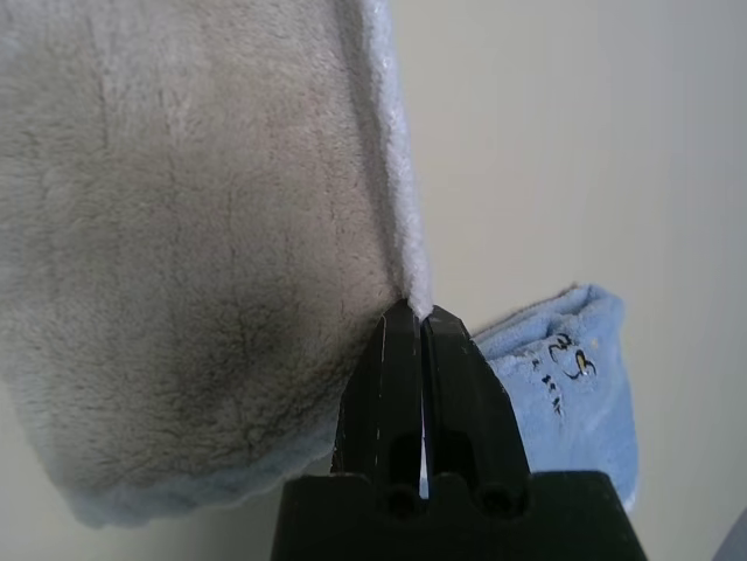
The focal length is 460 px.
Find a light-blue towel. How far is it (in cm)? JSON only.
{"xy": [573, 375], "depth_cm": 18.9}
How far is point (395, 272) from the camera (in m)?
0.14
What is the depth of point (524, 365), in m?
0.17
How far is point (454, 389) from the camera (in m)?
0.09
